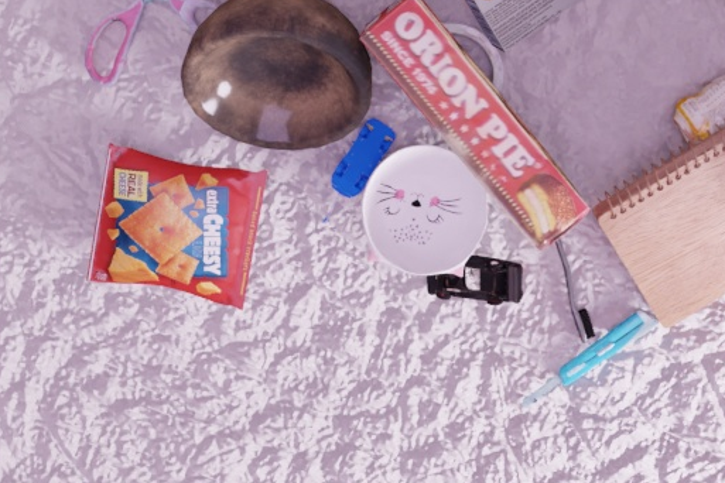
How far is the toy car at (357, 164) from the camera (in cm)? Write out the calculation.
Edge pixels: (385, 124), (319, 222)
True span: about 10.9 cm
Span in pixels = sqrt((385 - 319)^2 + (222 - 124)^2) = 118 px
Focal length: about 1300 px
Depth = focal length * true span / span in pixels = 1300 * 10.9 / 118 = 120.1 cm
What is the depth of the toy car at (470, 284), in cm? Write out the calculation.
Edge pixels: (426, 277), (523, 288)
True span: about 8.9 cm
Span in pixels = sqrt((523 - 426)^2 + (288 - 277)^2) = 98 px
Depth = focal length * true span / span in pixels = 1300 * 8.9 / 98 = 118.1 cm
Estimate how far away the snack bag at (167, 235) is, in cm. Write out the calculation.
Edge pixels: (98, 215), (255, 242)
True span: about 14.4 cm
Span in pixels = sqrt((255 - 98)^2 + (242 - 215)^2) = 159 px
Depth = focal length * true span / span in pixels = 1300 * 14.4 / 159 = 117.7 cm
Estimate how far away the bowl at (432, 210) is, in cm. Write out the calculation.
Edge pixels: (425, 144), (425, 276)
True span: about 11.8 cm
Span in pixels = 276 - 144 = 132 px
Depth = focal length * true span / span in pixels = 1300 * 11.8 / 132 = 116.2 cm
